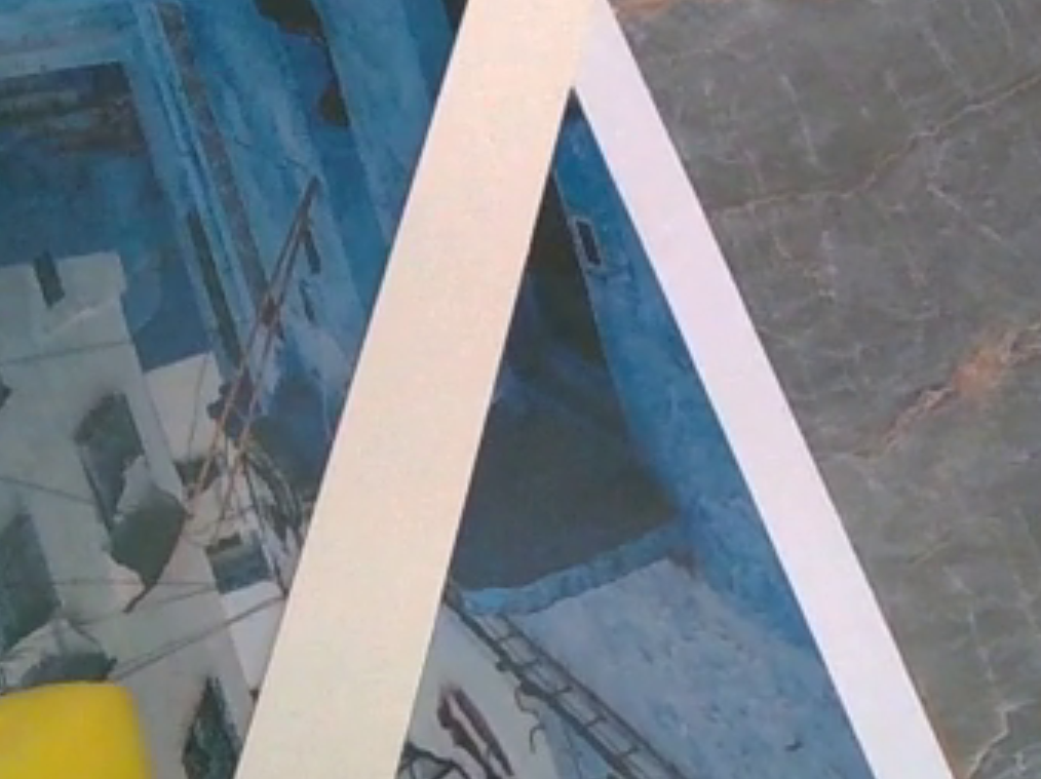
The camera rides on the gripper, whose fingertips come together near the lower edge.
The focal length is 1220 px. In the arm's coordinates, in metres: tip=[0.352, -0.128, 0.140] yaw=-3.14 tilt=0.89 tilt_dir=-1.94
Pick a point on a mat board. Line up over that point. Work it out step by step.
Mat board: pixel (445, 294)
Spot straight below the gripper: (410, 746)
Gap right in the image ≈ 0.000 m
Gap up in the image ≈ 0.080 m
Image right, in the arm's axes = (cos(yaw), sin(yaw)) = (cos(-3.14), sin(-3.14)) = (-1.000, -0.002)
Image up, in the arm's axes = (-sin(yaw), cos(yaw)) = (0.002, -1.000)
Move = gap right * image right + gap up * image up = 0.000 * (-1.000, -0.002) + 0.080 * (0.002, -1.000) = (0.000, -0.080) m
Target = tip + move = (0.352, -0.128) + (0.000, -0.080) = (0.352, -0.208) m
Length of the move = sqrt(0.000^2 + (-0.080)^2) = 0.080 m
Lined up already (within 0.02 m)? 0.080 >= 0.02, so no
